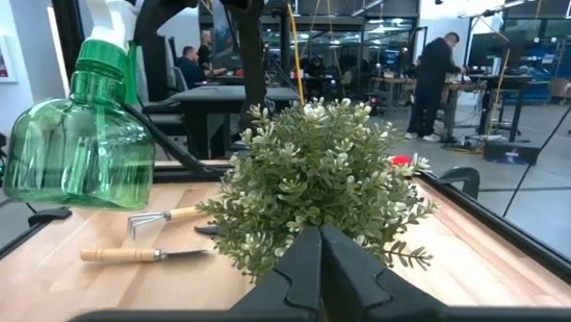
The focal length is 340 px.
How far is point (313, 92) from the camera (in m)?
5.573
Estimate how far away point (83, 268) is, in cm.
43.5
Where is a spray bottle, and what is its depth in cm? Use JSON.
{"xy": [80, 153], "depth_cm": 20.8}
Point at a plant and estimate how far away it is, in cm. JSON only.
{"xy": [318, 178], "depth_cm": 24.6}
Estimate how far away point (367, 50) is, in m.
5.304
